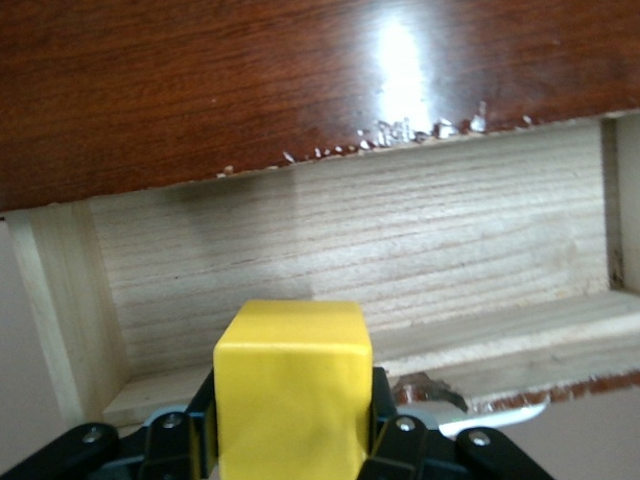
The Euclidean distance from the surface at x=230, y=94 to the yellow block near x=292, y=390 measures 10.1 centimeters.
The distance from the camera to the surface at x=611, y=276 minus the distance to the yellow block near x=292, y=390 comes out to 11.5 centimeters.
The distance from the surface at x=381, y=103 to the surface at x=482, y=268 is 13.9 centimeters.
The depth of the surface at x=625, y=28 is 14.1 centimeters.
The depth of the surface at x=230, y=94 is 13.9 centimeters.
